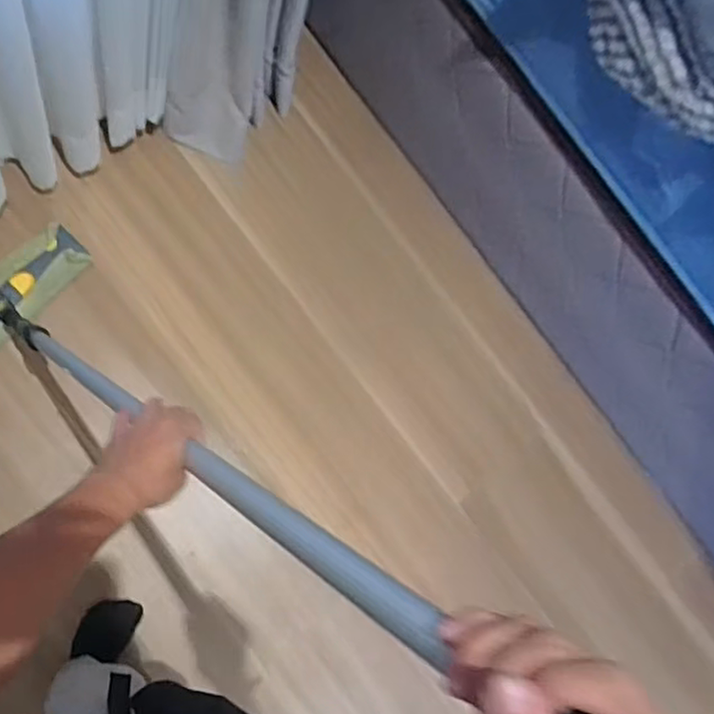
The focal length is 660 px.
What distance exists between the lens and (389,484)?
1.312 m

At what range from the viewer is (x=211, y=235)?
1.338 m

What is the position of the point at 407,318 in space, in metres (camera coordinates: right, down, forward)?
(0.081, -0.062, 1.452)

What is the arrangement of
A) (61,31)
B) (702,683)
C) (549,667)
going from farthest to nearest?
(702,683) > (61,31) > (549,667)

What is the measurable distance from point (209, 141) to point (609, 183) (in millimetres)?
689

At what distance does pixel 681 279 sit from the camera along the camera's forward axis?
3.845ft

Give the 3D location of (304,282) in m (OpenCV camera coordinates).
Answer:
(-0.124, -0.137, 1.397)

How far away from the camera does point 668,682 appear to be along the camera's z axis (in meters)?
1.364

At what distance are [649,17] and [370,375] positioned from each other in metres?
0.685

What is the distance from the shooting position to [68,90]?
3.595 ft

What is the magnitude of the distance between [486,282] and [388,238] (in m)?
0.217

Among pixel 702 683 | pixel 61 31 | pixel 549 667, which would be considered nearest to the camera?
pixel 549 667

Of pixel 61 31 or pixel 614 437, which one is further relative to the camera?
pixel 614 437

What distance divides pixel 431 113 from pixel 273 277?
1.353 ft

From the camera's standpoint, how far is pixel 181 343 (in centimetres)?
124.6

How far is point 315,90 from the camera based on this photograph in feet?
5.027

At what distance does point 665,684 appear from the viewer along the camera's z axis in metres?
1.357

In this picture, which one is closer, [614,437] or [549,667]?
[549,667]

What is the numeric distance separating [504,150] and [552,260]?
0.212 metres

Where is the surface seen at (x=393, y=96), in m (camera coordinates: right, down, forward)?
(0.042, -0.486, 1.447)

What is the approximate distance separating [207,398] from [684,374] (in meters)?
0.820

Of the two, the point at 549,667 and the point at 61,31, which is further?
the point at 61,31

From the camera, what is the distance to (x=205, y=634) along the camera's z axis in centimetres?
111.9
